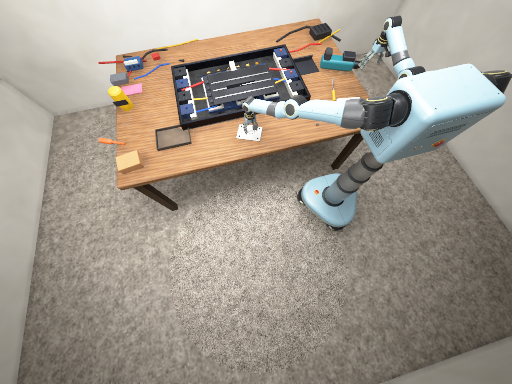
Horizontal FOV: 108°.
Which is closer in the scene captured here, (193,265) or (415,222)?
(193,265)

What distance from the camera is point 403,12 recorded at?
2.232m

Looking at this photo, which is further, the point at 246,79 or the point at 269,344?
the point at 269,344

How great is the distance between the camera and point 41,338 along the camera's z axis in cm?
153.9

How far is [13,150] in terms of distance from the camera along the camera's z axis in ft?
5.959

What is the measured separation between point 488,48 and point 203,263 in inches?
124.89

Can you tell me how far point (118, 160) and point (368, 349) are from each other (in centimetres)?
231.7

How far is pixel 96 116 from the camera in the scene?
7.700 feet

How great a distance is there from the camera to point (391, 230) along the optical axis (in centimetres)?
181.6

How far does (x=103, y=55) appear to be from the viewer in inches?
75.51

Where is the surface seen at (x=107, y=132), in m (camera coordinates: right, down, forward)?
(-1.795, -0.719, 2.259)

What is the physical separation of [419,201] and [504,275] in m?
0.879

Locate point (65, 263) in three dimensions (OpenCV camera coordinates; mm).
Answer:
(-1774, 666, 1741)

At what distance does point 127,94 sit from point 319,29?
169.9 centimetres

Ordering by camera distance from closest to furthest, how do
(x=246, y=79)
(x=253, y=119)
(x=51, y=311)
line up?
(x=253, y=119) < (x=246, y=79) < (x=51, y=311)

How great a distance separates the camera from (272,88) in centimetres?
137.2

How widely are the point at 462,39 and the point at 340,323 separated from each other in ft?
9.385

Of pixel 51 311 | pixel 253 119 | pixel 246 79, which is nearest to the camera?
pixel 253 119

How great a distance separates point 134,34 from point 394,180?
303.0 cm

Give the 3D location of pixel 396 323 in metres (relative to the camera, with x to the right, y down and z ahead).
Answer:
(1.165, 1.090, 1.550)

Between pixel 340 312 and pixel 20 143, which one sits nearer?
pixel 340 312

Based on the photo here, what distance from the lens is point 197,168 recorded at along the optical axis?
1.235 metres

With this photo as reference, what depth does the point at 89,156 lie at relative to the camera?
214.4cm
